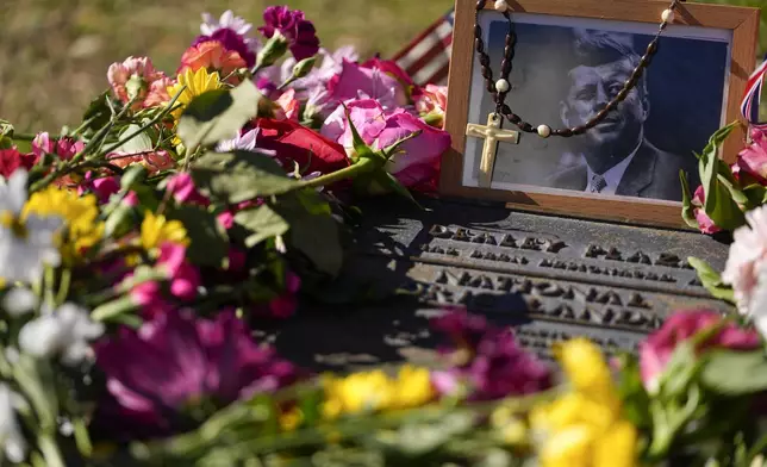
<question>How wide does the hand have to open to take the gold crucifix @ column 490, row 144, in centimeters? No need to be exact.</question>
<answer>Roughly 3 cm.</answer>
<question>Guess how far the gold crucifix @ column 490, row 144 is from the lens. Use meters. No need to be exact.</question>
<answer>Roughly 1.04 m.</answer>
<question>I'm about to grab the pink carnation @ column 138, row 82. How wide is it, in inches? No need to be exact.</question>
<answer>Roughly 2 in.</answer>
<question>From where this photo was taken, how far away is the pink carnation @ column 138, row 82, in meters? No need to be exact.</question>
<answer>Roughly 1.08 m.</answer>
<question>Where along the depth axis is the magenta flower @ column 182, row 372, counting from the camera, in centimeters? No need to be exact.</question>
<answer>Roughly 75 cm.</answer>
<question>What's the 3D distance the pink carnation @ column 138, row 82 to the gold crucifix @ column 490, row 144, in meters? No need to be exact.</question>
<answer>Roughly 0.24 m.</answer>
